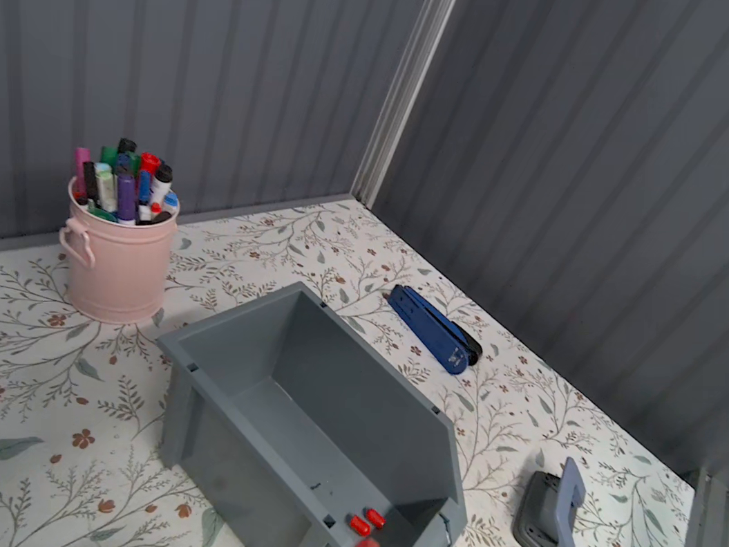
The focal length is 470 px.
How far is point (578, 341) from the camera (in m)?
0.778
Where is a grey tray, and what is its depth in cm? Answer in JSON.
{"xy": [303, 436], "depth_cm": 47.0}
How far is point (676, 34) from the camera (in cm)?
59.8
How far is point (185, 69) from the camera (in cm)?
55.3
